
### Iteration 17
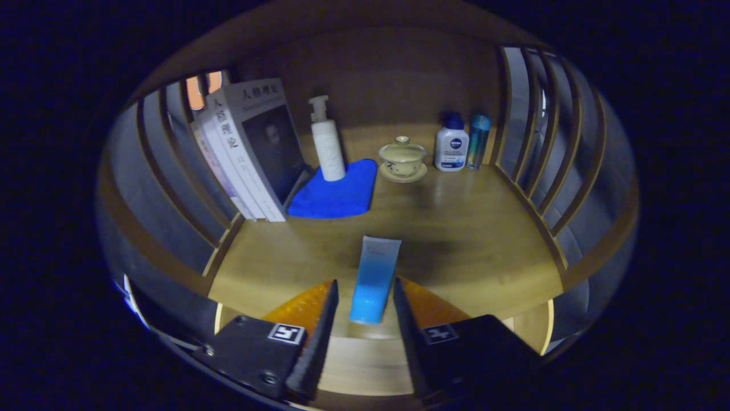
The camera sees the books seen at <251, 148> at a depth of 198 mm.
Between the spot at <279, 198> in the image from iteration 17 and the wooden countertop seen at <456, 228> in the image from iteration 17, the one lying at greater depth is the spot at <279, 198> in the image from iteration 17.

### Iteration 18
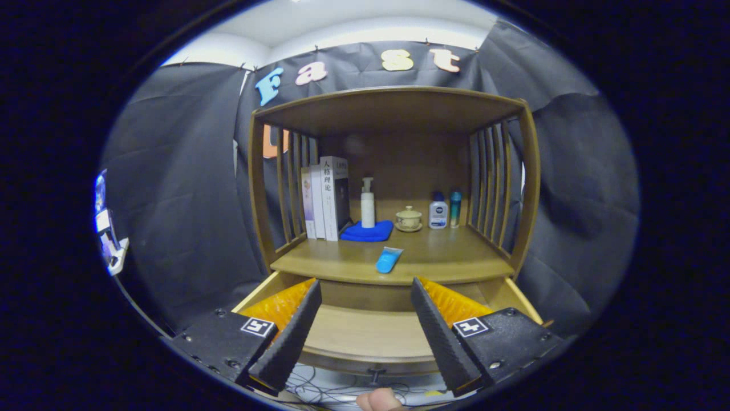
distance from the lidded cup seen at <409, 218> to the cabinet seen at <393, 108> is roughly 358 mm
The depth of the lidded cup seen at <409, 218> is 550 mm.

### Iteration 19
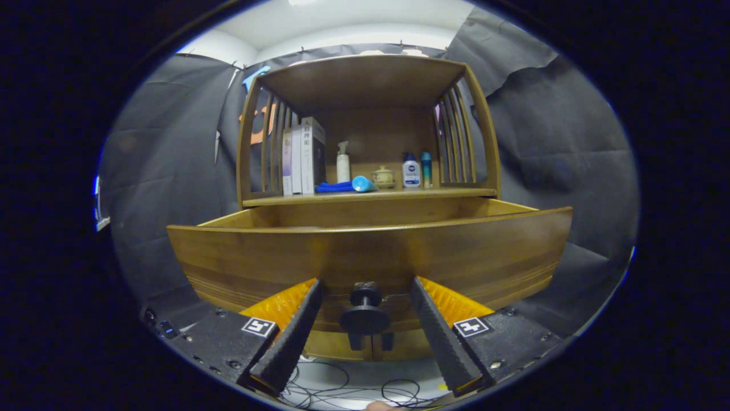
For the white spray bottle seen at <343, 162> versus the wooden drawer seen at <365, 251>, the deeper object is the white spray bottle.
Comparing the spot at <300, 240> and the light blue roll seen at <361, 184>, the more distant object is the light blue roll seen at <361, 184>.
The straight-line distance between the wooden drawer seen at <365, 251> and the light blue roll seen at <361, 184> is 228 mm.

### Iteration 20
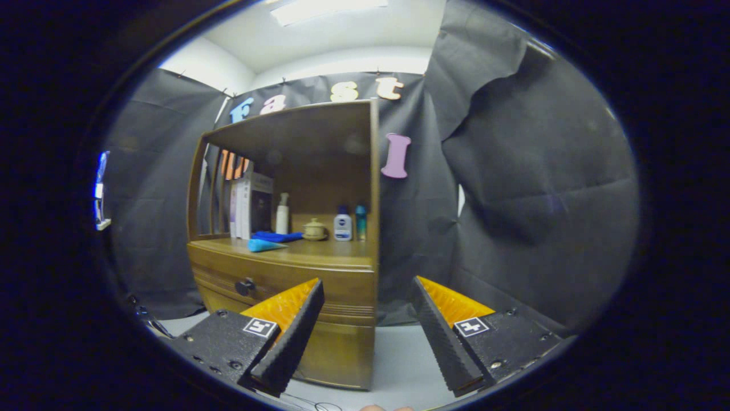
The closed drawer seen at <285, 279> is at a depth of 311 mm.
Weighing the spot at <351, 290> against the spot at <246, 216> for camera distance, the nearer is the spot at <351, 290>.
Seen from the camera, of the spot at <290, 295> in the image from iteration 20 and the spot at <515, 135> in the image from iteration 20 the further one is the spot at <515, 135> in the image from iteration 20.
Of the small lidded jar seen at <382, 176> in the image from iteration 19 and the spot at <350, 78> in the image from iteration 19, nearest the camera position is the spot at <350, 78> in the image from iteration 19.
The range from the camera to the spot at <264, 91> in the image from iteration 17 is 192 mm.
